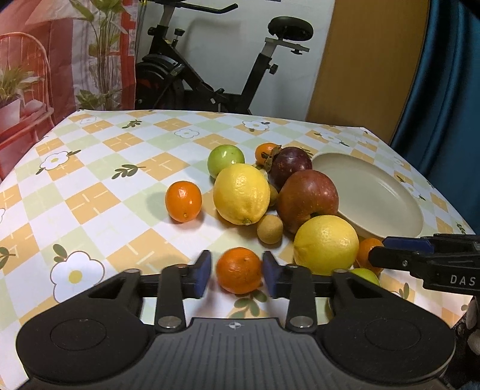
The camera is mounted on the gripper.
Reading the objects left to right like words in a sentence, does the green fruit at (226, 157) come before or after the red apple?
before
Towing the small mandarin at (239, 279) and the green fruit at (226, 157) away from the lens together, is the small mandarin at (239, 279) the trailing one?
yes
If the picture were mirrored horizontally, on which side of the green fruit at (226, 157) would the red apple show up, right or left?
left
